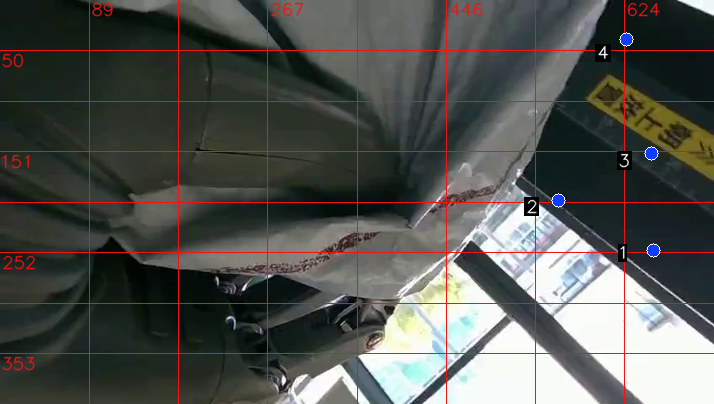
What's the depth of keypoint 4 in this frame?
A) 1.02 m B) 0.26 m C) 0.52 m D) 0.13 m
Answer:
B
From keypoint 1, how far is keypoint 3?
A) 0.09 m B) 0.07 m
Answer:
B
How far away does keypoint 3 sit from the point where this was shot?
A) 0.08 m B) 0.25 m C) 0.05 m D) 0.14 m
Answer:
B
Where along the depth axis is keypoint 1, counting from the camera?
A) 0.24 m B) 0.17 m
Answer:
A
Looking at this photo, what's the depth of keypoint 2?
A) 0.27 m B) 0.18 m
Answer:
A
